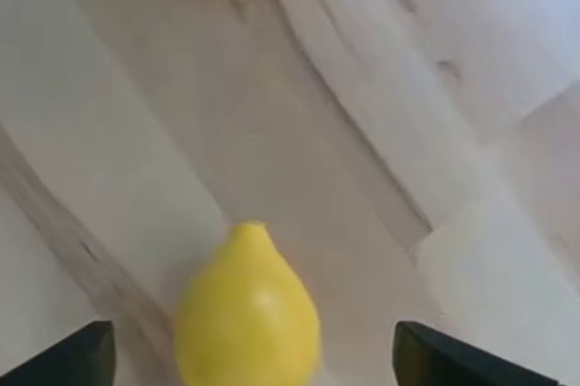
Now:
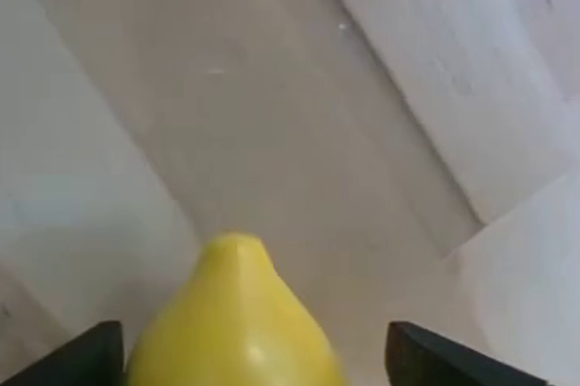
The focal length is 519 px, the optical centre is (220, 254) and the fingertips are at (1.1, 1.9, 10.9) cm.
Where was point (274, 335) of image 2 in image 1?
[271, 288]
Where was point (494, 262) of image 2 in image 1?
[441, 255]
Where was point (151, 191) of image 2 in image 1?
[209, 206]
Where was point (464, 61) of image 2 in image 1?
[411, 122]
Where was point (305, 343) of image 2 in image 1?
[291, 293]
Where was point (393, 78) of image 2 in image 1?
[365, 137]
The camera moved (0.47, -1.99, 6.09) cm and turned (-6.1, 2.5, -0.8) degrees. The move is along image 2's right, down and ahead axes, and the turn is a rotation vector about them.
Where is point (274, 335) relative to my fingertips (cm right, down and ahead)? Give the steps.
Same point in image 1: (271, 288)
Lens distortion: small
With the camera's turn undone = (271, 288) rotated by (6.1, -2.5, 0.8) degrees = (248, 233)
Parallax in y = 233 - 335 = -102 px
Pixels from centre = 233 - 254 = -21 px
Depth = (focal length * move down - pixels from centre * move ahead) / parallax = (519 * (-1.99) - (-21) * 6.09) / (-102) = (-1032.81 - (-127.89)) / (-102) = -904.92 / (-102) = 8.9 cm
Right of the camera = (x - centre x) * depth / focal length = (274 - 220) * 8.9 / 519 = 0.9 cm
Down from the camera = (y - centre y) * depth / focal length = (335 - 254) * 8.9 / 519 = 1.4 cm
From the fingertips = (right, down, depth) - fingertips = (0.9, 1.4, 8.9) - (1.1, 1.9, 10.9) = (-0.2, -0.5, -2.0) cm
Between the fingers? maybe
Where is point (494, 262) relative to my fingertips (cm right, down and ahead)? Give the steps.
Same point in image 1: (441, 255)
Lens distortion: small
With the camera's turn undone = (441, 255) rotated by (6.1, -2.5, 0.8) degrees = (416, 203)
Parallax in x = 416 - 494 = -78 px
Pixels from centre = 416 - 220 = 196 px
Depth = (focal length * move right - pixels from centre * move ahead) / parallax = (519 * 0.47 - 196 * 6.09) / (-78) = (243.93 - 1193.64) / (-78) = -949.71 / (-78) = 12.2 cm
Right of the camera = (x - centre x) * depth / focal length = (494 - 220) * 12.2 / 519 = 6.4 cm
Down from the camera = (y - centre y) * depth / focal length = (262 - 254) * 12.2 / 519 = 0.2 cm
From the fingertips = (right, down, depth) - fingertips = (6.4, 0.2, 12.2) - (1.1, 1.9, 10.9) = (5.3, -1.7, 1.3) cm
Between the fingers? no
